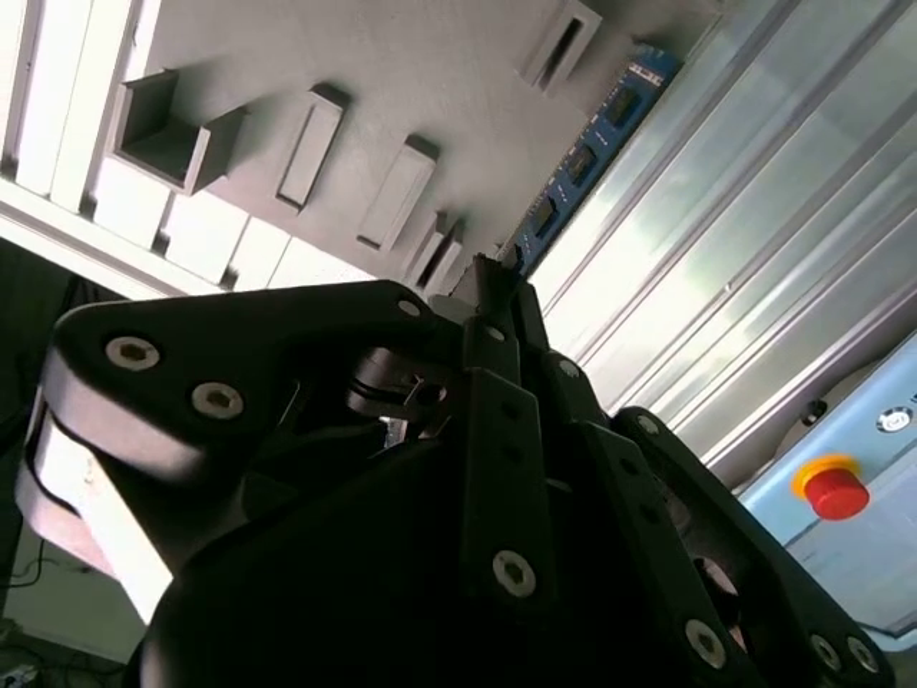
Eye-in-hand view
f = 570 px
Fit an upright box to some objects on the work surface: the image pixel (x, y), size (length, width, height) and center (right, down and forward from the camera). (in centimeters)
1. gray slotted block: [188, 158]; [4.3, 3.6, 3.7]; [-12.3, -9.4, 24.9] cm

